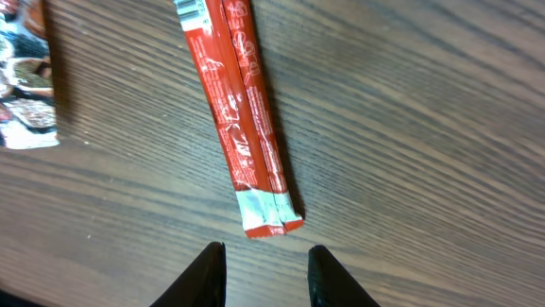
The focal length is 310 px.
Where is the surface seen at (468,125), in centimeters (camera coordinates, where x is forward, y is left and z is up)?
(13.4, -8.6, 1.2)

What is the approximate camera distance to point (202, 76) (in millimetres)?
132

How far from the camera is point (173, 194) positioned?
7.27 inches

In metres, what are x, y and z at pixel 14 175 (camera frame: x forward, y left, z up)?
(0.200, 0.171, -0.014)

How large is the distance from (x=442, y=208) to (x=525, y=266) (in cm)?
6.2

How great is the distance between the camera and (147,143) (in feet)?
0.552

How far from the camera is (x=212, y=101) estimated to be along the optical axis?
0.446 feet

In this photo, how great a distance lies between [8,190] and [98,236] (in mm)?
68

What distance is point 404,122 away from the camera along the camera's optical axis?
13.8 cm

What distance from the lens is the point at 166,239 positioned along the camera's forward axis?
206 millimetres

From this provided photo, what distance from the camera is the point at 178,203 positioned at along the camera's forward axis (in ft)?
0.616

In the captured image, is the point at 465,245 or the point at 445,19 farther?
the point at 465,245

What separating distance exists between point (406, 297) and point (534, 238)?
7.8cm

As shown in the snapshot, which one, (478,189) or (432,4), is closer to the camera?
(432,4)

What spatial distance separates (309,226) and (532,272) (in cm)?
12.4

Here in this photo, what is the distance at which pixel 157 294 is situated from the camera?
9.54 inches

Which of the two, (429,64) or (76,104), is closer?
(429,64)

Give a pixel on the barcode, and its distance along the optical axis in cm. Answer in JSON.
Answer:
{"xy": [193, 2], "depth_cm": 11.8}
